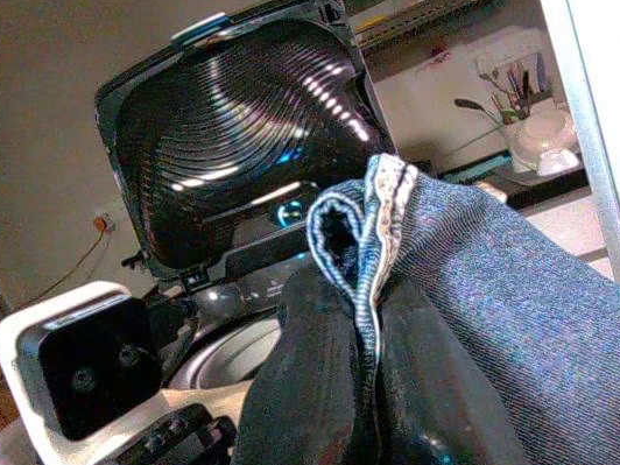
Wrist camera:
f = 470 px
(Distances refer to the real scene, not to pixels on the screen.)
Operator: Estimate the distance that separates pixel (161, 190) and pixel (573, 25).
Robot: 669 millimeters.
Operator: What depth does the camera see pixel (573, 25) at?
Robot: 295 millimeters.
Operator: I need the actual distance from pixel (605, 449) to pixel (229, 198), not the on-screen one.
Robot: 751 millimeters.
Operator: How far back from the lens is pixel (229, 198)?
Robot: 805 millimeters.
